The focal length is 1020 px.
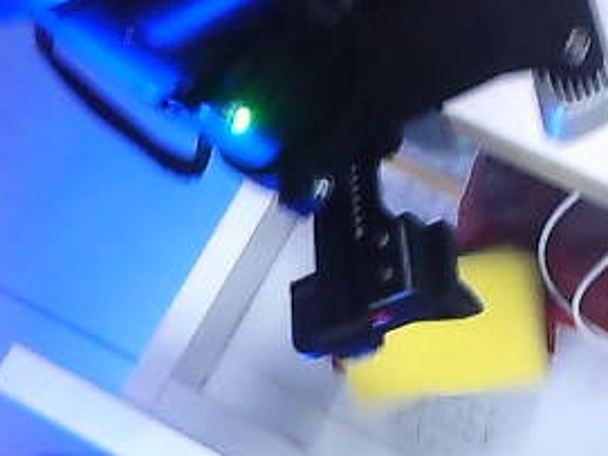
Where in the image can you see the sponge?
(440, 333)

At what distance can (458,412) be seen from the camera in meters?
0.561

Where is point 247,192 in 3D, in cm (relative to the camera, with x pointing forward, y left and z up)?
(54.6, 3.0, 1.9)

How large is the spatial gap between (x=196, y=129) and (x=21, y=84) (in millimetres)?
1070

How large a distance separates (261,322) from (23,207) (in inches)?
29.41

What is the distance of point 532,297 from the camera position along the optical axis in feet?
1.738

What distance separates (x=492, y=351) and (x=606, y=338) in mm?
74

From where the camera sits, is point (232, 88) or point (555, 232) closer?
point (232, 88)

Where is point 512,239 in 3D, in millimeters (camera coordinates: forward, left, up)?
(566, -117, -6)

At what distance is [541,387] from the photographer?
558 millimetres

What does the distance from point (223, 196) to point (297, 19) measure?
95.4 cm

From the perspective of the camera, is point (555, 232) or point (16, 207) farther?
point (16, 207)

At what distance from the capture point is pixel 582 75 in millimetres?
288

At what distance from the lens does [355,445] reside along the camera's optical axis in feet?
1.851

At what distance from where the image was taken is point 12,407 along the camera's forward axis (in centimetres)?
119.5

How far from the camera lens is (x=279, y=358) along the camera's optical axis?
0.584 m

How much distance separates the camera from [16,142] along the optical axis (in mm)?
1291

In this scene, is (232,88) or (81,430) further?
(81,430)
